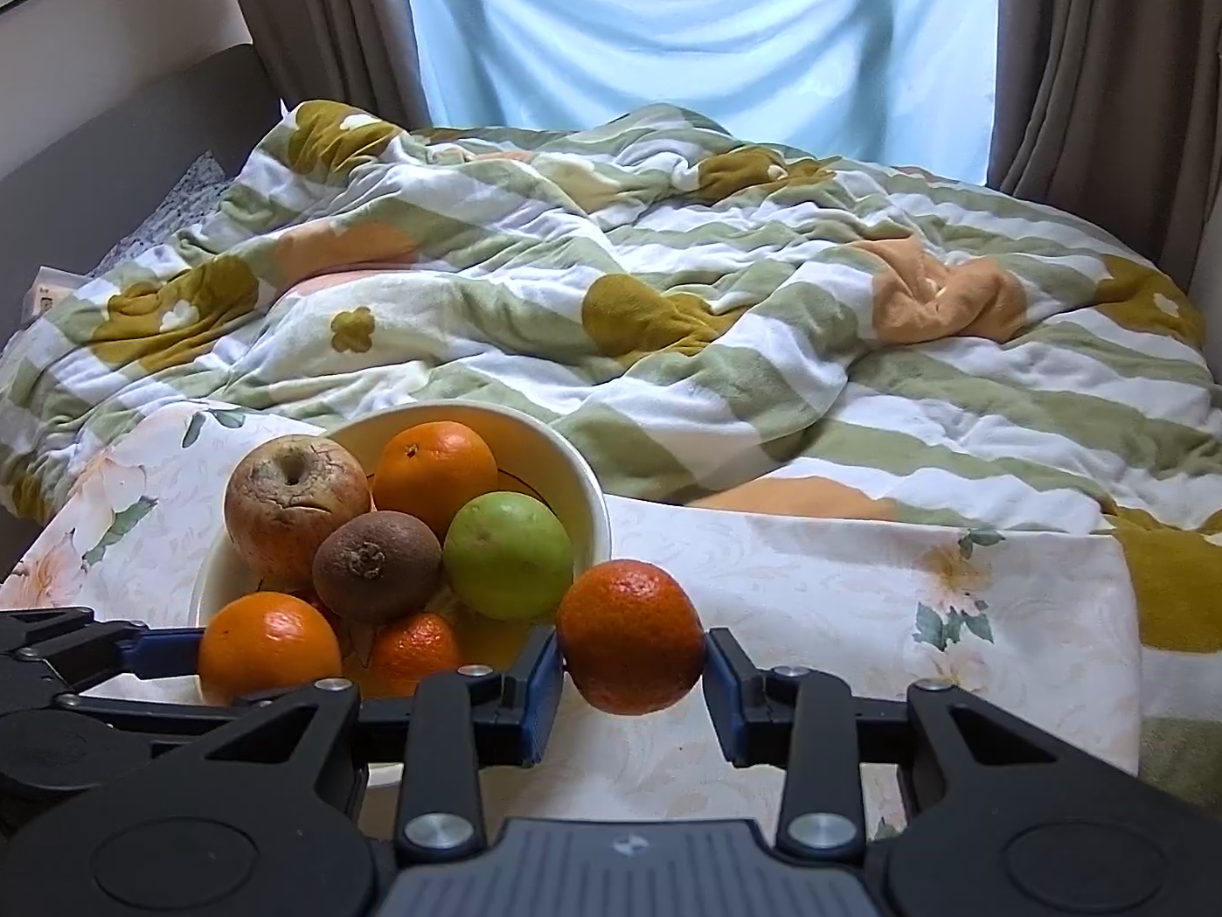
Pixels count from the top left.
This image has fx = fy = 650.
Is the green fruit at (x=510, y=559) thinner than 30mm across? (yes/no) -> no
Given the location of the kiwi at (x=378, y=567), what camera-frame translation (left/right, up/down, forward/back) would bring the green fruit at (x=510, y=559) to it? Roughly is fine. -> 47mm to the left, then 3mm down, then 12mm back
